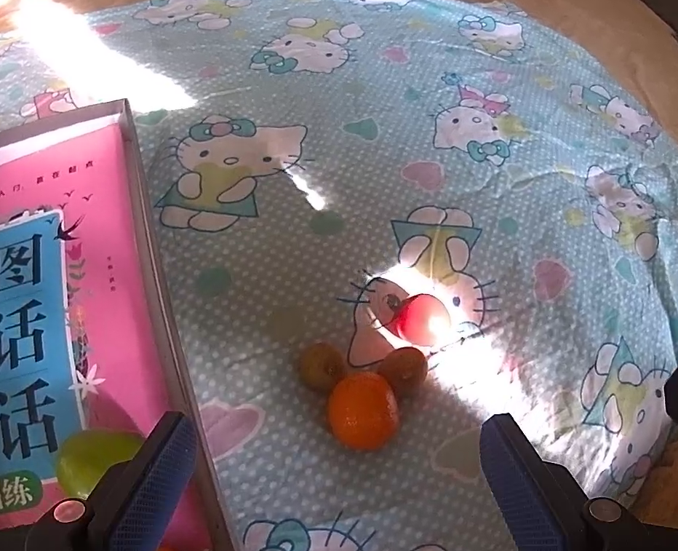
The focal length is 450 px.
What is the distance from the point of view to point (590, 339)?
0.26m

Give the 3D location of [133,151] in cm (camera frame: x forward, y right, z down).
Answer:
(25.1, -12.7, -7.8)

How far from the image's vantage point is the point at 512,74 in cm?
44.0

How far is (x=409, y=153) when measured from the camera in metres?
0.34

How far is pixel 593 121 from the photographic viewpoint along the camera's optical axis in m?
0.43

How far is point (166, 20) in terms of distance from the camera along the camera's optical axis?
402mm

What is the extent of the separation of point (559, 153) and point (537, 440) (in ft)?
0.90

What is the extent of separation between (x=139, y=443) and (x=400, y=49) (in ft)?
1.39

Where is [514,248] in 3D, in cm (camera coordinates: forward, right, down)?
(30.0, 12.4, -2.0)

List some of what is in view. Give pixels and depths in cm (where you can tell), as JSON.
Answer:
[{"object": "red fruit", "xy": [423, 320], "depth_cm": 24.4}, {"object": "orange", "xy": [363, 411], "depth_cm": 20.3}, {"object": "pink book", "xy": [3, 311], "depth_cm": 20.8}, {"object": "shallow grey tray", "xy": [160, 325]}]

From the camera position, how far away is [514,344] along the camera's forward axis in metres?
0.26

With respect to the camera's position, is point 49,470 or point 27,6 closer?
point 49,470

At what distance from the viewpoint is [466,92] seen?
1.302 feet

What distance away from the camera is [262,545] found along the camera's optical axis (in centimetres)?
18.4

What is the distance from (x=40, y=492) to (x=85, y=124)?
239mm

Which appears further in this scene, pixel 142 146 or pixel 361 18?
pixel 361 18

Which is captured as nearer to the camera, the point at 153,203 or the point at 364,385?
the point at 364,385

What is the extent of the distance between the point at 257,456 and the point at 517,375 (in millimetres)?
156
